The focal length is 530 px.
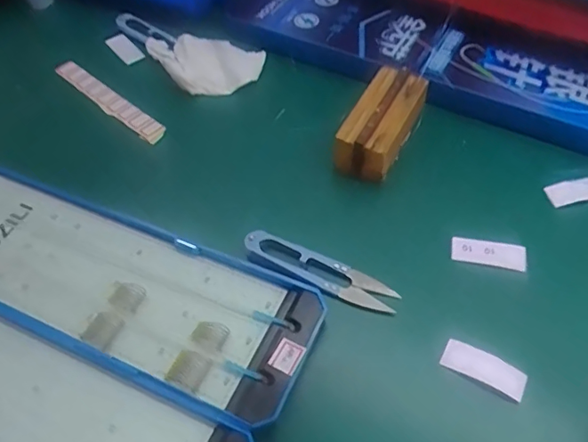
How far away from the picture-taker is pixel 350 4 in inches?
19.15

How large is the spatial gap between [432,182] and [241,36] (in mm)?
209

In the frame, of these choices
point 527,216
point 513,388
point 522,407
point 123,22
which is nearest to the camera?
point 513,388

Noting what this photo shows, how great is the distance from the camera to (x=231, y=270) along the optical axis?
340mm

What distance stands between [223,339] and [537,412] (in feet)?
0.642

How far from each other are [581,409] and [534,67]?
0.848ft

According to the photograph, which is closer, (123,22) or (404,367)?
(404,367)

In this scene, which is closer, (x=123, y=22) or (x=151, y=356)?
(x=151, y=356)

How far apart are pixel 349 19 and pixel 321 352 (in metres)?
0.307

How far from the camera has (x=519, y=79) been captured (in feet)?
1.368

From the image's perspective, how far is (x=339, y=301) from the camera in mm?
328

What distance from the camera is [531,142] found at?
39.2 cm

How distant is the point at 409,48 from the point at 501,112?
0.097m

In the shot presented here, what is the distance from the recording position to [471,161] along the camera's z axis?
1.294 feet

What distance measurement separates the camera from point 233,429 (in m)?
0.277

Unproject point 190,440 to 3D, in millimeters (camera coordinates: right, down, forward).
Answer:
(-53, 114, 277)

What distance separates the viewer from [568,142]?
15.24 inches

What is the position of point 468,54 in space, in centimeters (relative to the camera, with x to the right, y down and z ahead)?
(14.4, -13.7, 43.9)

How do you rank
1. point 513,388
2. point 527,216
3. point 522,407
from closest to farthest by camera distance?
point 513,388 < point 522,407 < point 527,216

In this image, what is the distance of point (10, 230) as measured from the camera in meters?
0.370

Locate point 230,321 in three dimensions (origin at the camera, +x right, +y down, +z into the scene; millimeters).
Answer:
(-38, 60, 318)

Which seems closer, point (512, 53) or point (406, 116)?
point (406, 116)

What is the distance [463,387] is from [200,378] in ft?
0.525
